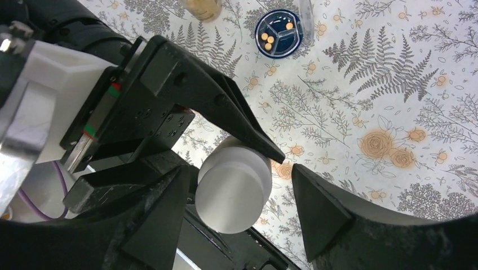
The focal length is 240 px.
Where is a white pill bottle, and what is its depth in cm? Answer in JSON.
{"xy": [234, 177], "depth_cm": 13.4}
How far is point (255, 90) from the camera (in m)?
0.406
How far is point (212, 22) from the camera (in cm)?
41.4
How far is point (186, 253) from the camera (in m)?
0.457
